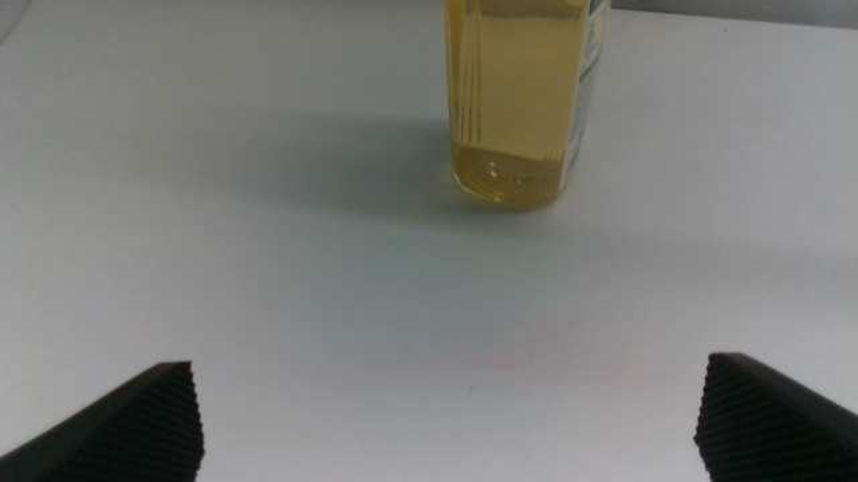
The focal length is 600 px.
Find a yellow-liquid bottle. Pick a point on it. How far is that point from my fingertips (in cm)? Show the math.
Where the fingertips would meet: at (458, 407), depth ≈ 11.9 cm
Yellow-liquid bottle: at (523, 42), depth ≈ 22.5 cm
Ahead = object depth - fingertip depth = 22.5 - 11.9 = 10.6 cm
Right of the fingertips ≈ 3.1 cm
Down from the fingertips ≈ -10.7 cm
Straight-line distance = sqrt(ahead^2 + right^2 + down^2) = sqrt(10.6^2 + 3.1^2 + (-10.7)^2) = 15.4 cm
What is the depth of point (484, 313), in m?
0.272
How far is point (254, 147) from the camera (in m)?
0.345
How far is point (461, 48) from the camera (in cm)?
23.7
